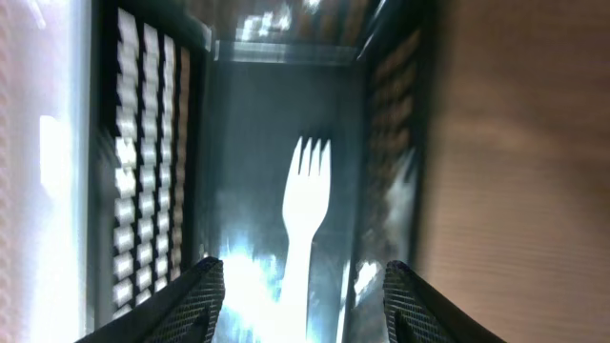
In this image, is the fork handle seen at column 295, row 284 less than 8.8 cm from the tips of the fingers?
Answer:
no
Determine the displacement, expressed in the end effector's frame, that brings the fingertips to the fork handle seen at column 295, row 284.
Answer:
left by 0.5 cm, down by 8.2 cm, forward by 8.3 cm
